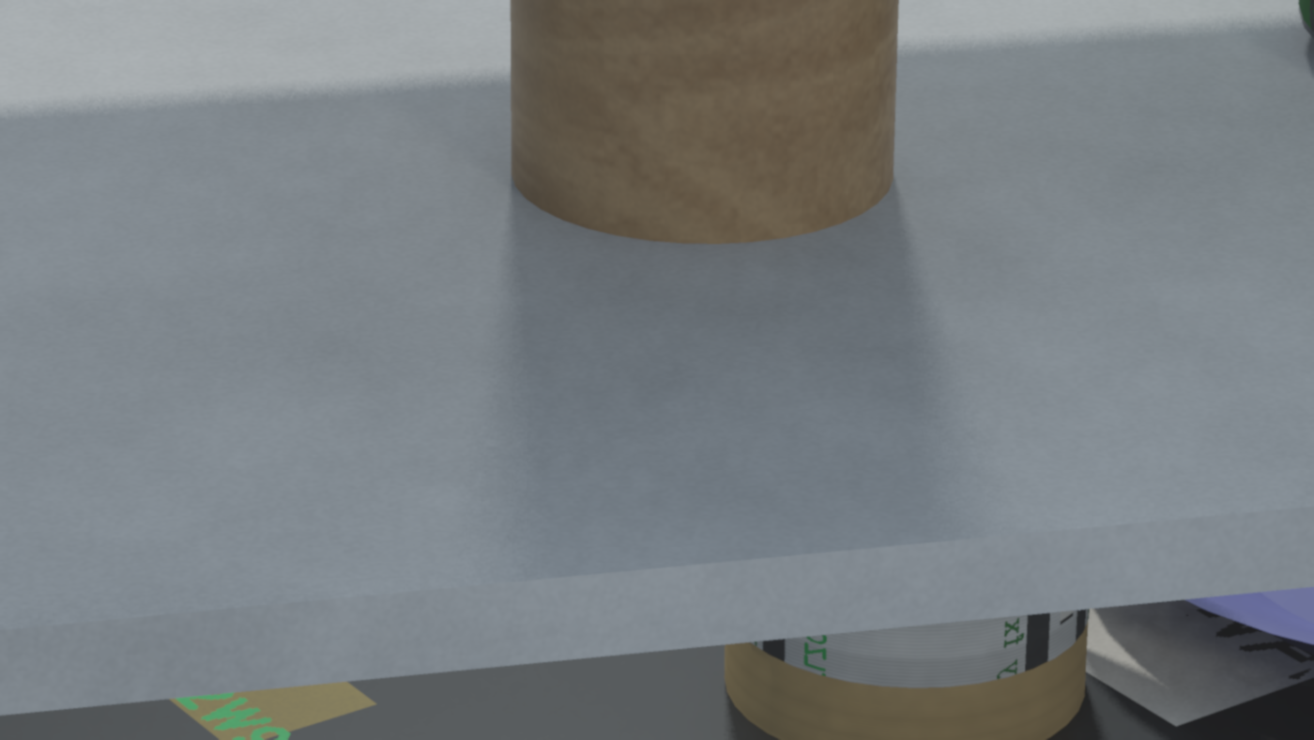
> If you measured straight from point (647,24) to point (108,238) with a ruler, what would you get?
It's about 6.9 cm.
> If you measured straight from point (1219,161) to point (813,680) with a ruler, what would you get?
It's about 20.9 cm.
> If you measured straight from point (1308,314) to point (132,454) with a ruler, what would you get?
It's about 13.7 cm.
